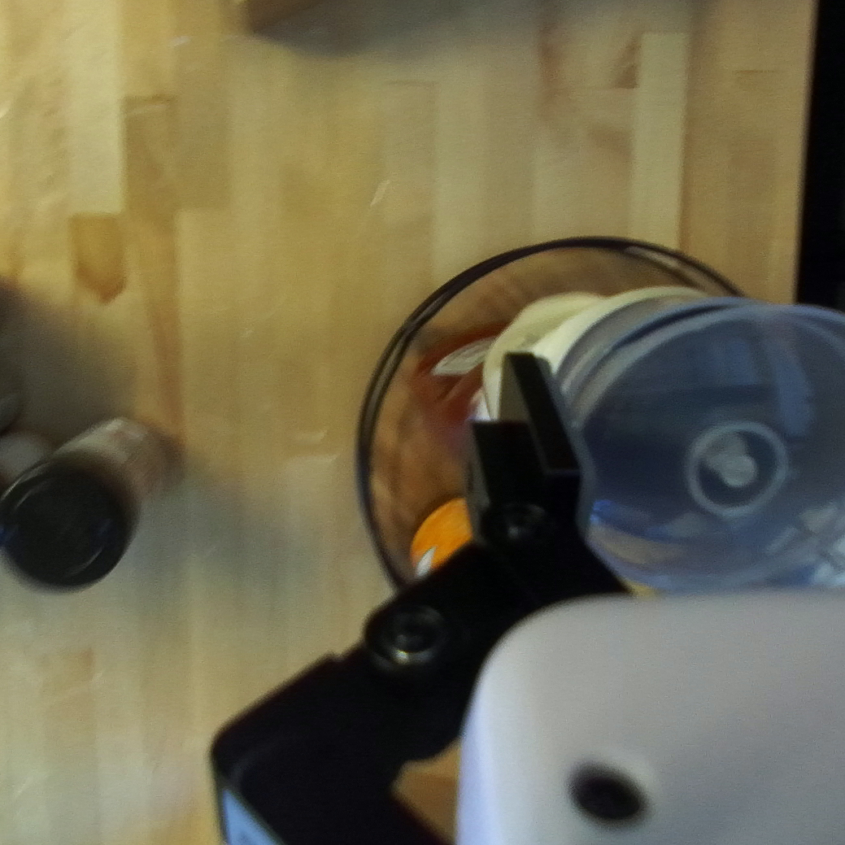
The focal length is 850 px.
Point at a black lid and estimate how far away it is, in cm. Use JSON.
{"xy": [70, 516], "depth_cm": 35.3}
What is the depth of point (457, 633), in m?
0.11
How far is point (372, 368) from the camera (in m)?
0.48
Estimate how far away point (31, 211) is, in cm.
45.7
